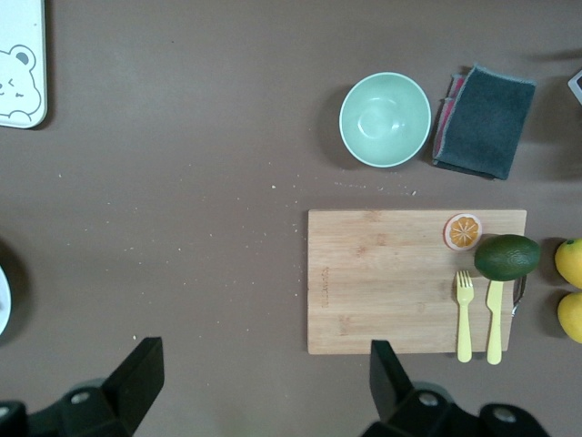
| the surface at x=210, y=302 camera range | 22.3 inches. |
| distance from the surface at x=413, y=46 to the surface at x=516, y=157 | 8.9 inches. |
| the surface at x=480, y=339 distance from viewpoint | 22.4 inches. |
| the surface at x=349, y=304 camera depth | 21.8 inches. |
